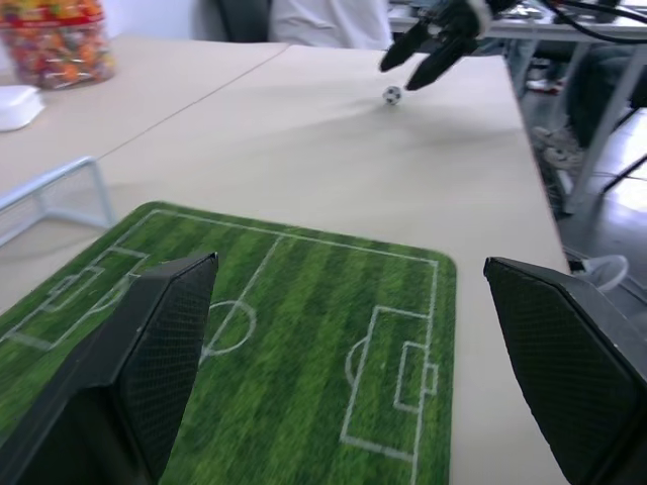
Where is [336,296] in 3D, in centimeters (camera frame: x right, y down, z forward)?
(0.9, 3.0, 22.7)

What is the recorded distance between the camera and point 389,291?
0.231m

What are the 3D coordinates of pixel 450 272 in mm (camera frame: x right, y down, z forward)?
(79, 18, 245)

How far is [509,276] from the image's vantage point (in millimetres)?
90

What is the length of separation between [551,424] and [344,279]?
0.550 ft

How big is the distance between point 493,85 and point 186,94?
0.436 meters

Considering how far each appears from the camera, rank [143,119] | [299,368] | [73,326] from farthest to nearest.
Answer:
[143,119]
[73,326]
[299,368]

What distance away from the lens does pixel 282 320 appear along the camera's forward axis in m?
0.212

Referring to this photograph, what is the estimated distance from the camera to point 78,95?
55.6 cm

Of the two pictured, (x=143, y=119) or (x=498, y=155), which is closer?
(x=498, y=155)

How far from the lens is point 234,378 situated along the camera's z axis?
18.3cm

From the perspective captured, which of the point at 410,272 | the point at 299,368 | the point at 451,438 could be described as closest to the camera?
the point at 451,438

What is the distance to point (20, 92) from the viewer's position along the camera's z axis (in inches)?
18.51

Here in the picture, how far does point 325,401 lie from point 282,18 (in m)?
1.295

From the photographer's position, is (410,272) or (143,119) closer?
(410,272)

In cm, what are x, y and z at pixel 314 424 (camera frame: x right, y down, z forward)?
(-0.2, 7.5, 16.4)

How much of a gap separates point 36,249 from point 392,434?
0.840ft

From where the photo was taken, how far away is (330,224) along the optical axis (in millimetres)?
289

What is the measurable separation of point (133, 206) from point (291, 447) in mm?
232

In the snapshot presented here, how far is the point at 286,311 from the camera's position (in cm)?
21.8

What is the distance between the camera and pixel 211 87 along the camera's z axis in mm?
577

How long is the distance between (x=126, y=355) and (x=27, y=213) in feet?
0.986

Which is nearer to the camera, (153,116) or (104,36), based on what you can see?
(153,116)
